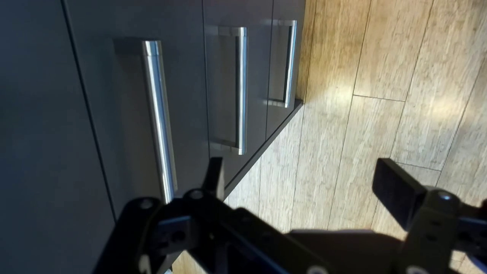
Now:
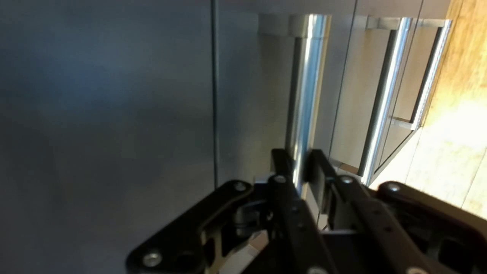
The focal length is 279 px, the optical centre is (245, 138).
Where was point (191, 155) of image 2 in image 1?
[76, 145]
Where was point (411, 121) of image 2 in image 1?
[284, 102]
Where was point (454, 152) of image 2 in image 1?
[329, 121]
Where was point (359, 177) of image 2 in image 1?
[237, 149]
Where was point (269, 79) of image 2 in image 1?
[134, 83]
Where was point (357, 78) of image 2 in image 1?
[220, 73]
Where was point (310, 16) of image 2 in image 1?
[146, 41]
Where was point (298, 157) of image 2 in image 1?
[161, 136]
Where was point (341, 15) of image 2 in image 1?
[190, 29]
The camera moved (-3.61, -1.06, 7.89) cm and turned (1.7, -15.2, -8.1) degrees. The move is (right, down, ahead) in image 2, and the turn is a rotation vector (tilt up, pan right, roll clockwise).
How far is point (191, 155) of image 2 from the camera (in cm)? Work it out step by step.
In image 1: (76, 145)
Lens distortion: small
Without the rotation = (76, 145) rotated by (-1.7, 15.2, 8.1) degrees = (165, 136)
Disparity in x = 165 − 191 = -26 px
Pixels from centre = 165 − 245 = -80 px
Depth = (focal length × move right − pixels from centre × move ahead) / disparity = (279 × (-3.61) − (-80) × 7.89) / (-26) = (-1007.19 − (-631.2)) / (-26) = -375.99 / (-26) = 14.5 cm
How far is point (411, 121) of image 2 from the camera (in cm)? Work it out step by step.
In image 1: (284, 102)
Lens distortion: small
Without the rotation = (284, 102) rotated by (-1.7, 15.2, 8.1) degrees = (368, 120)
Disparity in x = 368 − 411 = -43 px
Pixels from centre = 368 − 245 = 123 px
Depth = (focal length × move right − pixels from centre × move ahead) / disparity = (279 × (-3.61) − 123 × 7.89) / (-43) = (-1007.19 − 970.47) / (-43) = -1977.66 / (-43) = 46.0 cm
